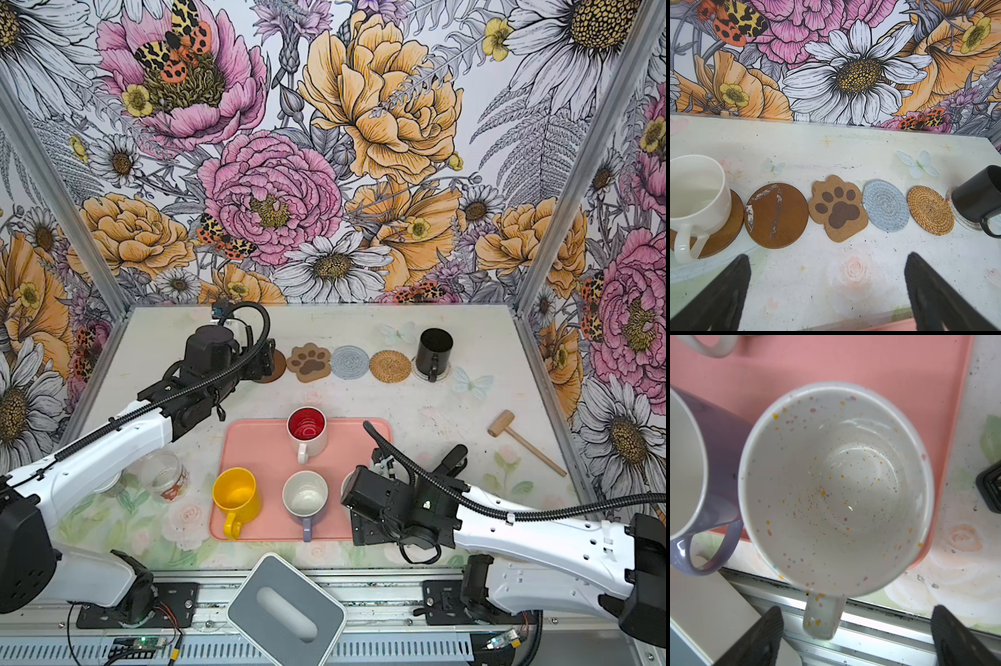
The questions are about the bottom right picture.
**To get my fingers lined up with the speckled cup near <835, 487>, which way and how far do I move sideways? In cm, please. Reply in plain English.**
Measured left/right from the fingertips, the speckled cup near <835, 487> sits 1.7cm left.

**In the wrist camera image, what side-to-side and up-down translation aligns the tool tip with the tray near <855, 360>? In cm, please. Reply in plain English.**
The planar move that aligns the end effector with the tray near <855, 360> is 0.2cm right and 12.3cm up.

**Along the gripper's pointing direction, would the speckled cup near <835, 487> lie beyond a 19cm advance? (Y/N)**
N.

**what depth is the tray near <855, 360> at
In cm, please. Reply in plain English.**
The range from the camera to the tray near <855, 360> is 15.9cm.

